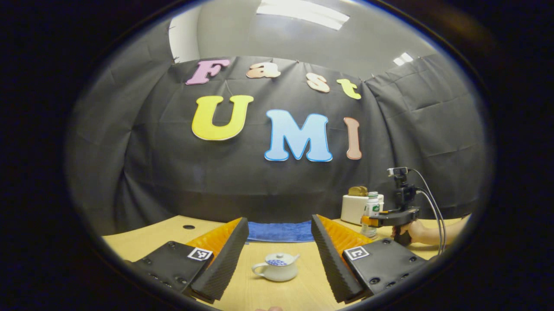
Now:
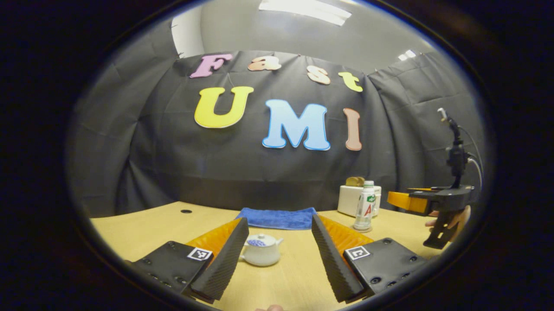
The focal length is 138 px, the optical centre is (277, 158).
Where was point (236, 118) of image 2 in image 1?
[236, 129]
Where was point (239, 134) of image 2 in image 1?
[239, 147]
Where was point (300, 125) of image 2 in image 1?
[302, 136]
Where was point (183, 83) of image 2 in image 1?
[179, 90]
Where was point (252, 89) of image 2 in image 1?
[251, 98]
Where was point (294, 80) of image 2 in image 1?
[294, 89]
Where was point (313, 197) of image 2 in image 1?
[316, 208]
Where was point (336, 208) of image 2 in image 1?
[339, 217]
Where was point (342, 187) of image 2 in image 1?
[344, 197]
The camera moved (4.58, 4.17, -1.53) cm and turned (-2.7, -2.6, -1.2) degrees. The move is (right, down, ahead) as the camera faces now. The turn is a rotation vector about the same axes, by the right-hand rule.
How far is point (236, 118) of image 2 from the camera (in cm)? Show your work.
Same point in image 1: (236, 129)
Lens distortion: too large to triangulate
Estimated depth ≈ 71.9 cm
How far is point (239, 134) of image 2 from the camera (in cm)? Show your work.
Same point in image 1: (239, 147)
Lens distortion: small
Without the rotation = (239, 147) rotated by (2.7, 2.6, 1.2) degrees = (246, 140)
Disparity in x = 246 - 239 = 7 px, too small to triangulate
Estimated depth ≈ 70.9 cm
